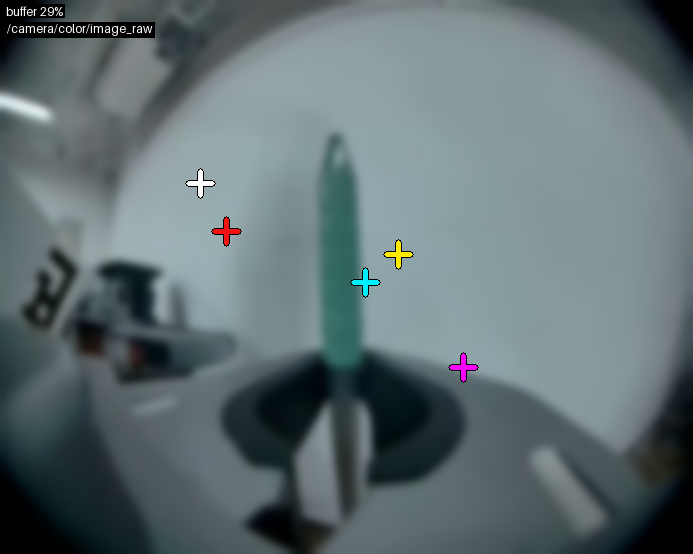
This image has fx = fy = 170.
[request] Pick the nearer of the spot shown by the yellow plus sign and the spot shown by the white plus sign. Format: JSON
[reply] {"value": "spot shown by the yellow plus sign"}
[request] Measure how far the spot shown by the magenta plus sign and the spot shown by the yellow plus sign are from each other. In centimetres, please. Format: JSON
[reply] {"value_cm": 23.4}
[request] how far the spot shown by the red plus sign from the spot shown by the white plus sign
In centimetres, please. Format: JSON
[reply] {"value_cm": 25.7}
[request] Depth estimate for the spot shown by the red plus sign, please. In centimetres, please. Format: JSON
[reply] {"value_cm": 40.6}
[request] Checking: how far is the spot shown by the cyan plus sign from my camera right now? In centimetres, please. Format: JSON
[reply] {"value_cm": 30.4}
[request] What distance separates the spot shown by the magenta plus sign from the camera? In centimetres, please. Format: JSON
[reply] {"value_cm": 25.6}
